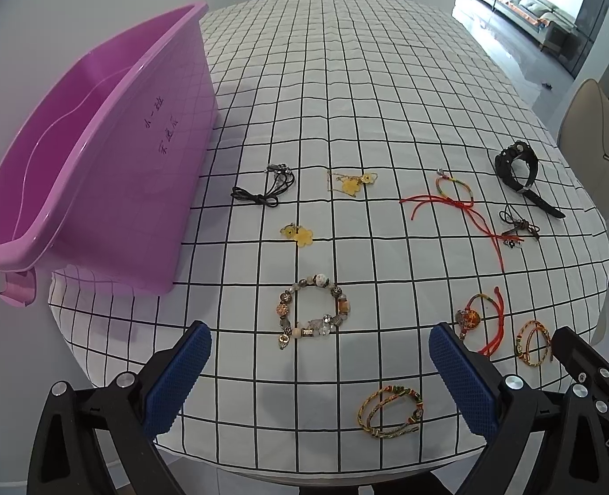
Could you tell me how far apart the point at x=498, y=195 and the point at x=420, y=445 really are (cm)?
31.1 cm
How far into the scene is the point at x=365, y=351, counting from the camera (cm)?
23.3 cm
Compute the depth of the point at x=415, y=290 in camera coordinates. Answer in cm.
25.0 cm
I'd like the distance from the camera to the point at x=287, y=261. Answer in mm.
274 mm
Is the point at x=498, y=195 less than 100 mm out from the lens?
nope
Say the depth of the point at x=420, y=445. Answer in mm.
189 mm
